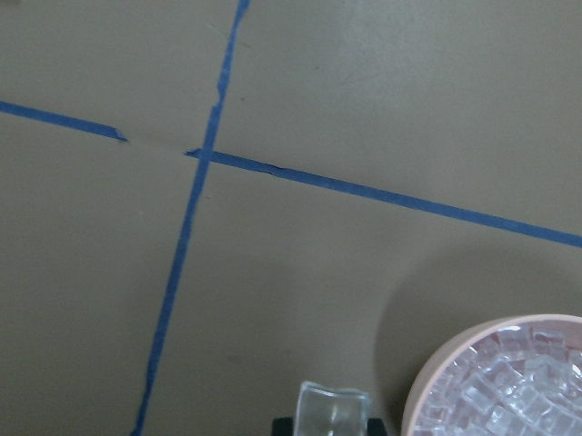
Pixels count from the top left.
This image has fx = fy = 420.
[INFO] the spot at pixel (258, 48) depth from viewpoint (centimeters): 39
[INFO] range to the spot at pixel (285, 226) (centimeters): 38
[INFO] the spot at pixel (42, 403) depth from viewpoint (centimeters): 37
